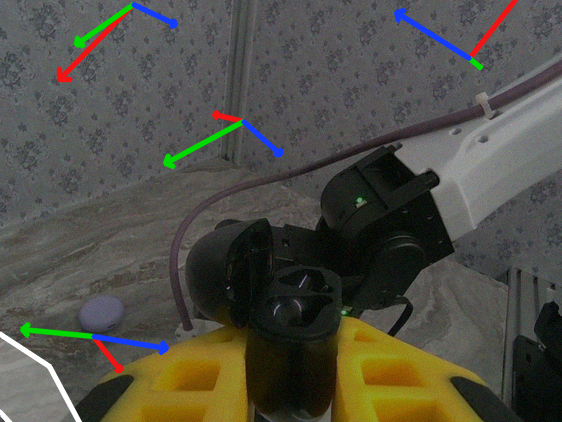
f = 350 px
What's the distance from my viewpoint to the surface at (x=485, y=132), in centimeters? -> 19.0 cm
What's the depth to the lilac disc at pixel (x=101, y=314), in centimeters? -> 40.7 cm
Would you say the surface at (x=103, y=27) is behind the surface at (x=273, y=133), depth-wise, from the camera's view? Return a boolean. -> false
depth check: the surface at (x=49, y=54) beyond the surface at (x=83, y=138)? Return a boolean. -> false
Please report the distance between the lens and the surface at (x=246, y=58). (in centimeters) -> 85.0 cm
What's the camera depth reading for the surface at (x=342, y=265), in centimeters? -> 19.9 cm
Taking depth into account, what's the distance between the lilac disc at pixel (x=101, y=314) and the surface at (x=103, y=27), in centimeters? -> 46.8 cm
